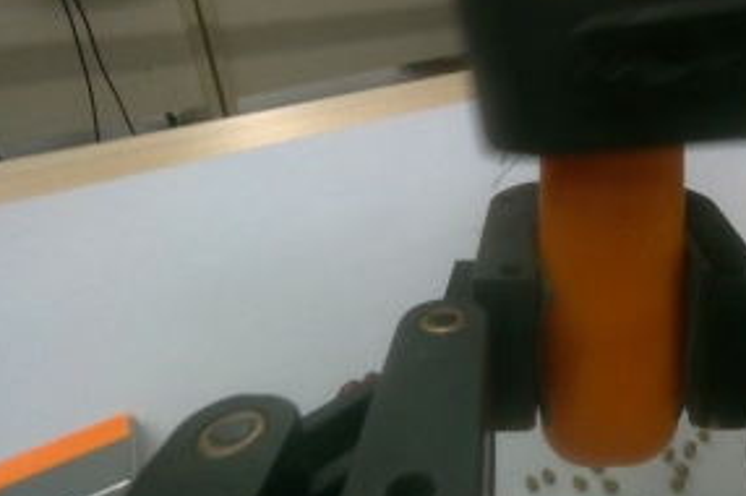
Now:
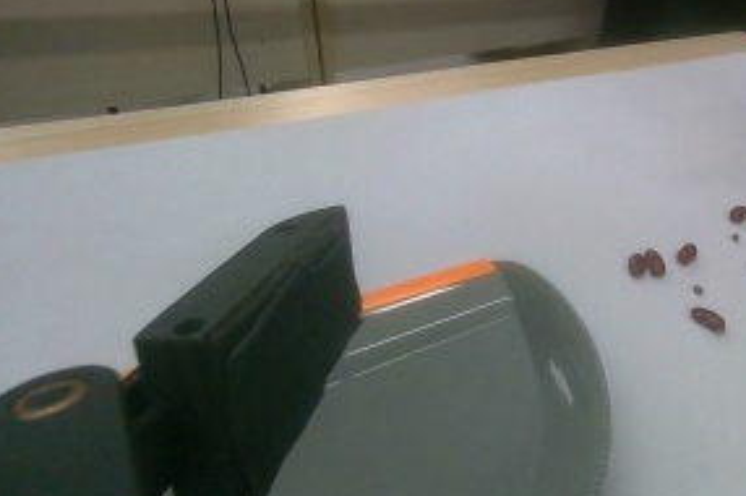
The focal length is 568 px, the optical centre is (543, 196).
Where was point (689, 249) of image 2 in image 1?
hidden
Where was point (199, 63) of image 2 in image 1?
[73, 98]
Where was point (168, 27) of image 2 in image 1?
[27, 60]
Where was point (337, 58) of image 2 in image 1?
[237, 83]
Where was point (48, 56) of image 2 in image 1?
out of view
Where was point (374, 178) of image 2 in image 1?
[44, 292]
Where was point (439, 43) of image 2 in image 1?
[351, 59]
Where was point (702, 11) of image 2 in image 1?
hidden
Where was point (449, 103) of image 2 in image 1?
[210, 167]
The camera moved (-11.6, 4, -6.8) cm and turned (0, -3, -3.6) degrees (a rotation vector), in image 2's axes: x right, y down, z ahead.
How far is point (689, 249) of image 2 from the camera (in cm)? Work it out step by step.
Same point in image 1: hidden, so can't triangulate
Depth by eye ≈ 30.3 cm
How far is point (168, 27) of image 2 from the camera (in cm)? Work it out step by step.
Same point in image 1: (27, 60)
Lens distortion: small
Without the rotation = (27, 60) rotated by (0, 3, 3.6) degrees = (88, 36)
Disparity in x = 88 − 168 = -80 px
Pixels from centre = 88 − 543 = -455 px
Depth = (focal length × move right − pixels from centre × move ahead) ÷ disparity = (568 × (-11.6) − (-455) × (-6.8)) ÷ (-80) = (-6588.8 − 3094) ÷ (-80) = -9682.8 ÷ (-80) = 121.0 cm
